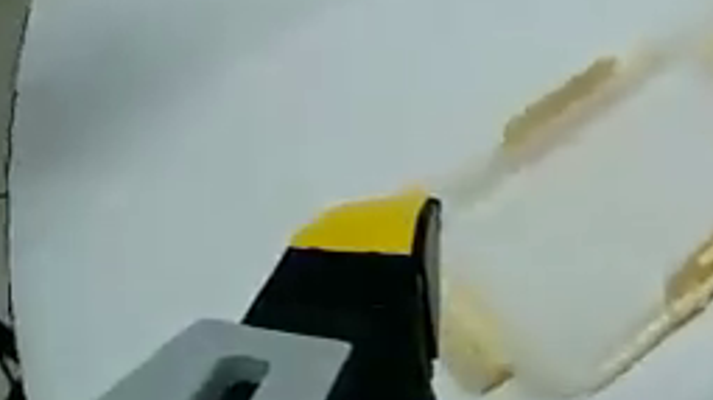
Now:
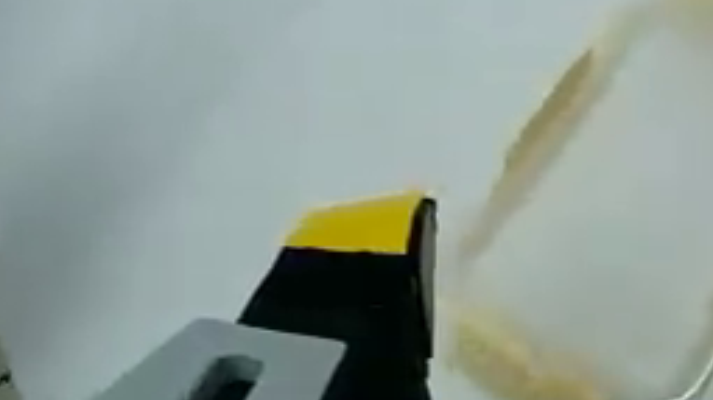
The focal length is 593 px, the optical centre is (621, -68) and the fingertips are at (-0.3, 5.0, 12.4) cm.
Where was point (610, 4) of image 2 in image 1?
[645, 33]
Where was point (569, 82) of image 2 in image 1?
[586, 79]
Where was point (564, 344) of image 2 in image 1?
[499, 306]
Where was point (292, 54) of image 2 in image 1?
[362, 6]
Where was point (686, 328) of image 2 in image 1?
[610, 322]
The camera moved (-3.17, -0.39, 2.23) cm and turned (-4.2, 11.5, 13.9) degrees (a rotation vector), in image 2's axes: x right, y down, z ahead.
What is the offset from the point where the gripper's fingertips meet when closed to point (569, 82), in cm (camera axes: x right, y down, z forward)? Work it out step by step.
In image 1: (586, 79)
Lens distortion: small
Corrected for the turn = (586, 79) rotated by (4.2, -11.5, -13.9) degrees = (498, 56)
Shift in x = 498 − 569 = -71 px
Pixels from centre = 498 − 621 = -123 px
Depth = (focal length × move right − pixels from centre × move ahead) / shift = (593 × (-3.17) − (-123) × 2.23) / (-71) = (-1879.81 − (-274.29)) / (-71) = -1605.52 / (-71) = 22.6 cm
Right of the camera ≈ -2.1 cm
Down from the camera ≈ 5.9 cm
Offset = (right, down, depth) − fingertips = (-2.1, 5.9, 22.6) − (-0.3, 5.0, 12.4) = (-1.8, 0.9, 10.2) cm
Is that point where the fingertips would close? no
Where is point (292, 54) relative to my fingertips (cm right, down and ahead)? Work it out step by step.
In image 1: (362, 6)
Lens distortion: too large to triangulate
Depth ≈ 29.7 cm
Right of the camera ≈ -18.9 cm
Down from the camera ≈ 7.0 cm
Offset = (right, down, depth) − fingertips = (-18.9, 7.0, 29.7) − (-0.3, 5.0, 12.4) = (-18.6, 2.0, 17.3) cm
Is that point where the fingertips would close? no
